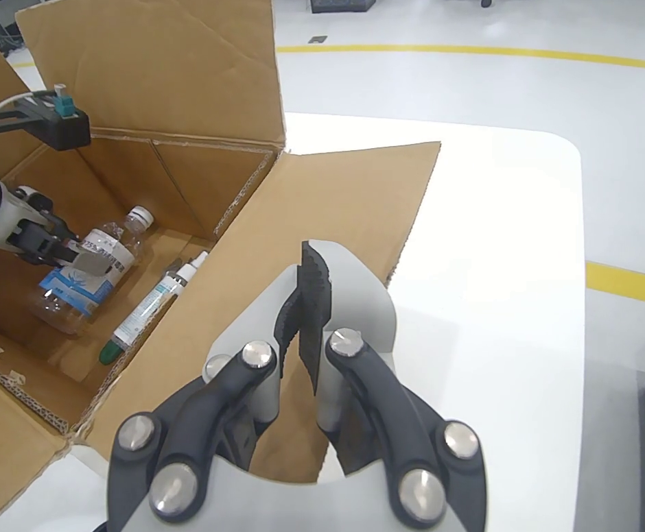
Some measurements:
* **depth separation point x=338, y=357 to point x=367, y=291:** 2.0 cm
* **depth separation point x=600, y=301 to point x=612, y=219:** 15.4 cm
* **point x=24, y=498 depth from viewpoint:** 29.2 cm
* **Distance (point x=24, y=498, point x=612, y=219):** 155.5 cm
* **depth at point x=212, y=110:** 27.2 cm
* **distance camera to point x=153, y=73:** 26.8 cm
